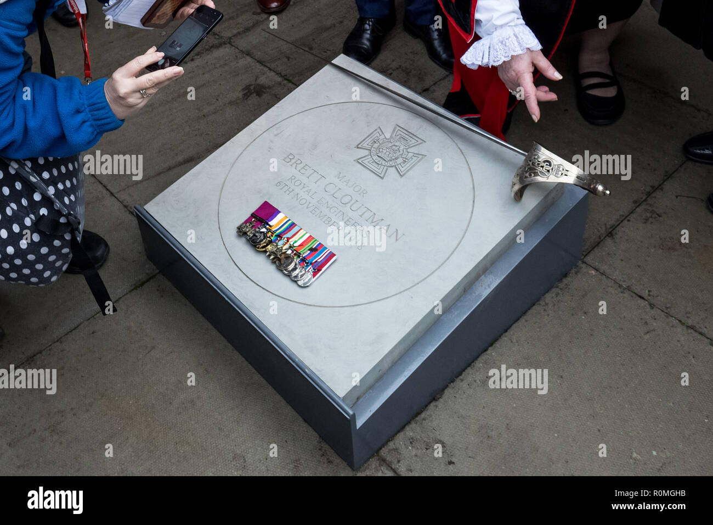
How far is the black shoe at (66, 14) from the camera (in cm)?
307.4
